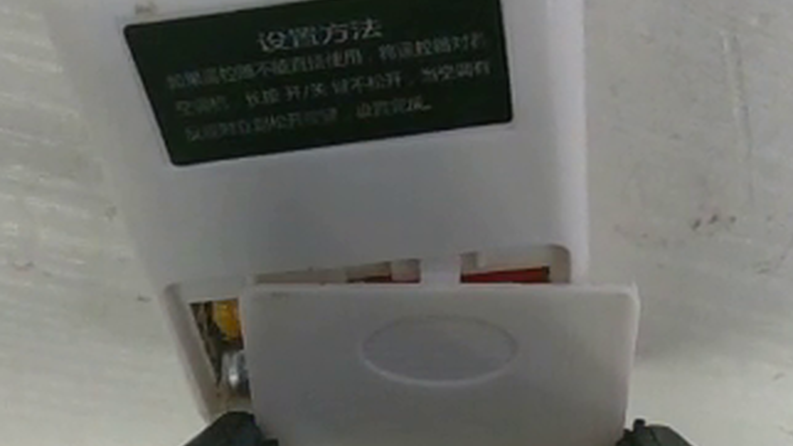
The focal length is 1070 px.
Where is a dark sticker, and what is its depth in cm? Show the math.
Pixel: (353, 67)
Edges: (149, 96), (503, 49)
Span in pixels = sqrt((503 - 149)^2 + (96 - 49)^2) = 357 px
Real span: about 3.7 cm
Depth = focal length * real span / span in pixels = 1070 * 3.7 / 357 = 11.1 cm
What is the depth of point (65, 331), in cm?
15.5
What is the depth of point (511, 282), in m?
0.136
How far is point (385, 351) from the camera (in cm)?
13.7
